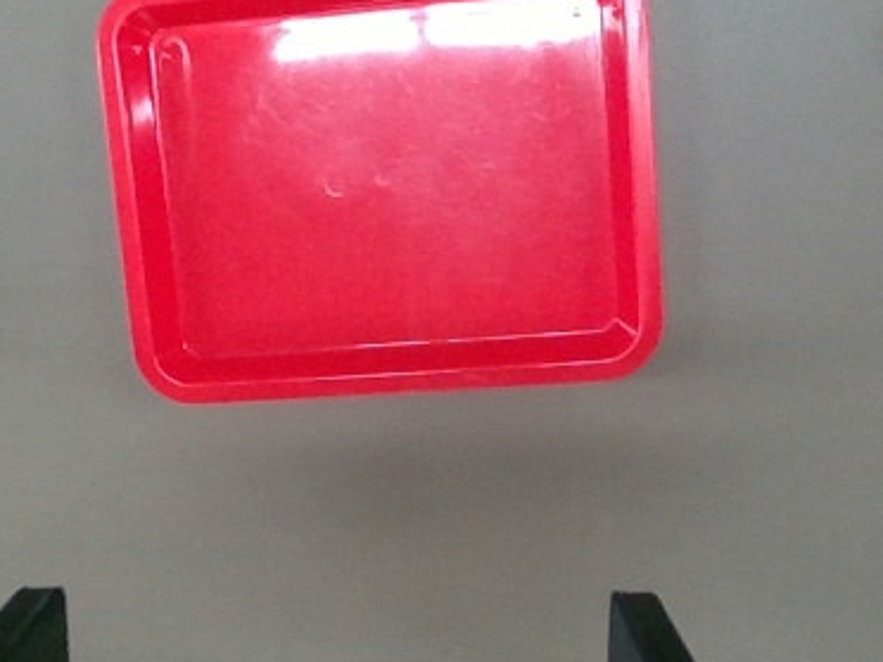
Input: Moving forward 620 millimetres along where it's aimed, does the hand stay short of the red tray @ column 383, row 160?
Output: no
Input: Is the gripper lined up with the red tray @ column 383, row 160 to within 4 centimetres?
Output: no
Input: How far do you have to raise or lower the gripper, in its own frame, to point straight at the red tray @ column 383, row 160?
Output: up: 91 millimetres
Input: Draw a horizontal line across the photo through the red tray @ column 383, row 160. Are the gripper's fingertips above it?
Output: no
